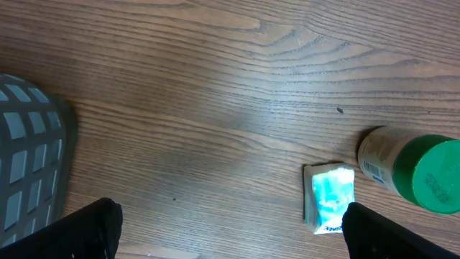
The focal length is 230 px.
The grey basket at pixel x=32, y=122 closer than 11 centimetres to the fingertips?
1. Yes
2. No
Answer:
2. No
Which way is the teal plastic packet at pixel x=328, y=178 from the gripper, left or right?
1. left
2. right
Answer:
2. right
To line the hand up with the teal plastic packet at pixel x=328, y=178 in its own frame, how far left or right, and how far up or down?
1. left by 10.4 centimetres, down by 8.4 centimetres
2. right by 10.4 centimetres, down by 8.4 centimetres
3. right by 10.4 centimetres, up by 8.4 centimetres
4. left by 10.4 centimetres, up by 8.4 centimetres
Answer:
2. right by 10.4 centimetres, down by 8.4 centimetres
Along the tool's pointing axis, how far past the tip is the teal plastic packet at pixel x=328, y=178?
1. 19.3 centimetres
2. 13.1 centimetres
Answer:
2. 13.1 centimetres
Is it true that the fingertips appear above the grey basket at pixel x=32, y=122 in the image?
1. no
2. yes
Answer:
1. no
